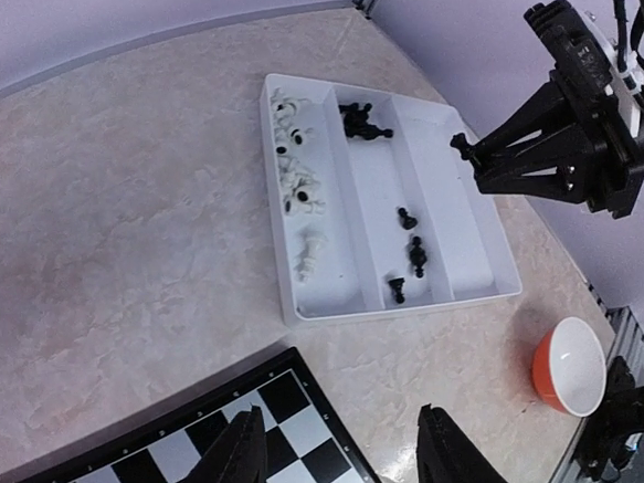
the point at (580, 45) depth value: 13 centimeters
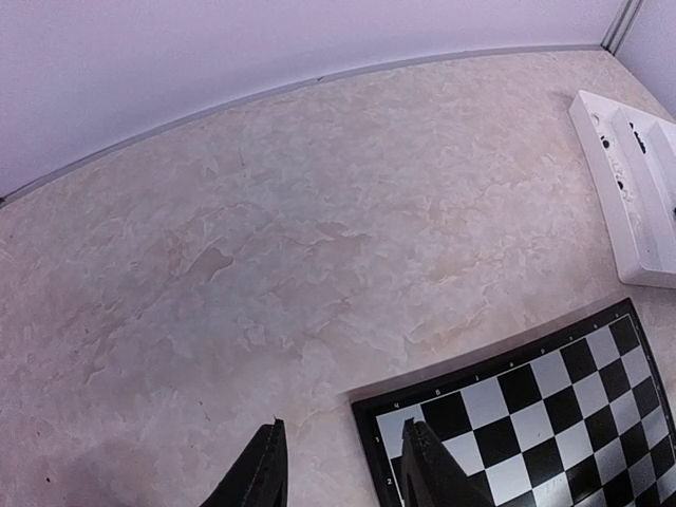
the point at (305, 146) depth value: 38 centimeters
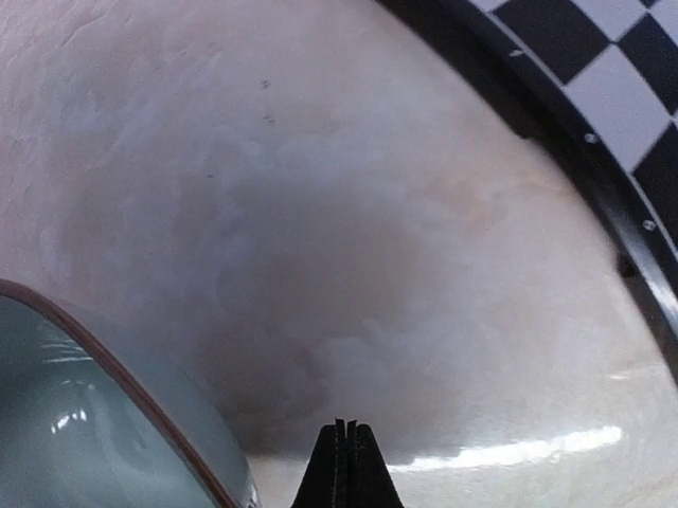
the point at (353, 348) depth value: 11 centimeters
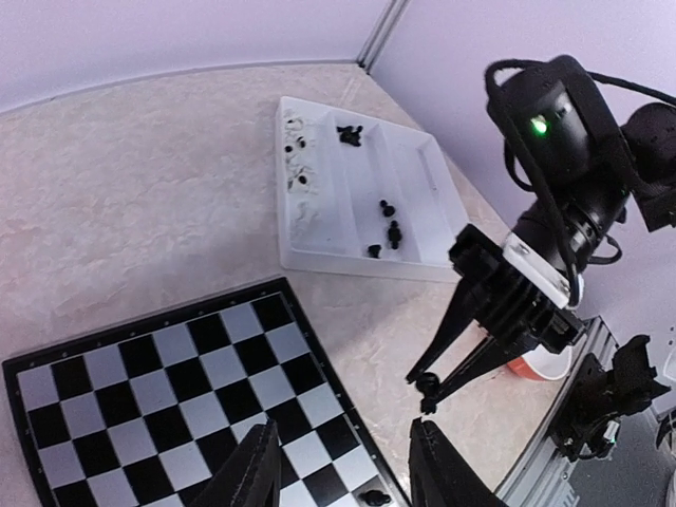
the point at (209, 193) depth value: 40 centimeters
